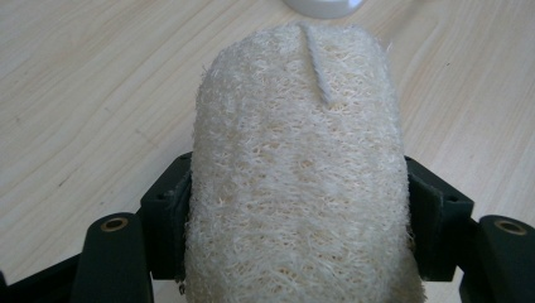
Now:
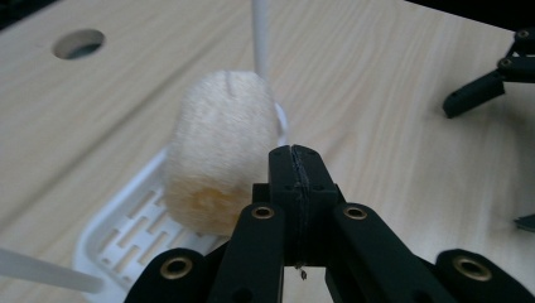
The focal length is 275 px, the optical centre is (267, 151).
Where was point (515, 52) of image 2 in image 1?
moved
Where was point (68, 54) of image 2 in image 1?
out of view
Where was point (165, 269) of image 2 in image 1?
on the gripper
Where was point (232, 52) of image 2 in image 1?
out of view
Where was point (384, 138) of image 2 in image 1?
out of view
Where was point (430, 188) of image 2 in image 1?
out of view
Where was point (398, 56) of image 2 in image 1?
out of view
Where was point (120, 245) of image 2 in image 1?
out of view
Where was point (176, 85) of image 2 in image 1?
out of view
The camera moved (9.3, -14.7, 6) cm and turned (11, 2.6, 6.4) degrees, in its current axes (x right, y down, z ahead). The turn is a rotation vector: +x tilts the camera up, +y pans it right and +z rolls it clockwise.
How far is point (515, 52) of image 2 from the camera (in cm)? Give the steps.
Same point in image 1: it moved, so can't triangulate
Depth ≈ 20.3 cm
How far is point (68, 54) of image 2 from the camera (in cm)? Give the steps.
Same point in image 1: out of view, so can't triangulate
Depth ≈ 29.1 cm
